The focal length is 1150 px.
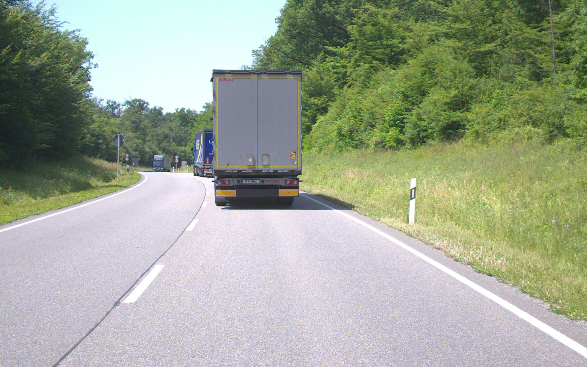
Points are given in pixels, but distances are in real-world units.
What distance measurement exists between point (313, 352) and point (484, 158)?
38.5 m

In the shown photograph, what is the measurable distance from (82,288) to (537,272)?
6.17 metres

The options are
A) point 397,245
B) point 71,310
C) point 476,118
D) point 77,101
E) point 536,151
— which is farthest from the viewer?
point 77,101

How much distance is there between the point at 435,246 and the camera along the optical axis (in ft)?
64.4

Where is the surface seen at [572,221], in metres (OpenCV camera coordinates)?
(5.54, 0.75, 22.81)

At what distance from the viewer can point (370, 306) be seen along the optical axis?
11645 millimetres

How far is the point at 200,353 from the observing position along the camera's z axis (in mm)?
8876

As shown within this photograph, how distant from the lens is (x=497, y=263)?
16284mm

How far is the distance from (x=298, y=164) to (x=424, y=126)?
111 ft

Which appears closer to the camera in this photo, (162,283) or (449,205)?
(162,283)

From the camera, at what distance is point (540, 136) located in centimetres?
4600

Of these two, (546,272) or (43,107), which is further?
(43,107)

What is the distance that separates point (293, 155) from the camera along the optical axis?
105 ft

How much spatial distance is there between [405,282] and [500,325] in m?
3.56

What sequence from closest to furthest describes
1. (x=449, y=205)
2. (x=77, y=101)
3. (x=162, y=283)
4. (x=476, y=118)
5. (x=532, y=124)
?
(x=162, y=283), (x=449, y=205), (x=532, y=124), (x=476, y=118), (x=77, y=101)

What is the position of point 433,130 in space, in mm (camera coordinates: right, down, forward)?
(7847, -2956, 64064)

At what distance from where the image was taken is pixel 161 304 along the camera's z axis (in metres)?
11.8

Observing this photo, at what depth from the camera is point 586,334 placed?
10.0 metres

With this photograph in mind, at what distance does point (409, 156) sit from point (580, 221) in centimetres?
3982

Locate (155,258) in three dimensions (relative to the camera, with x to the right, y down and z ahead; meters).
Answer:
(-2.02, 1.10, 16.80)

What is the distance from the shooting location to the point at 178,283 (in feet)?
44.9

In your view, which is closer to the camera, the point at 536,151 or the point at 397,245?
the point at 397,245

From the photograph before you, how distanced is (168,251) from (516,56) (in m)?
49.7
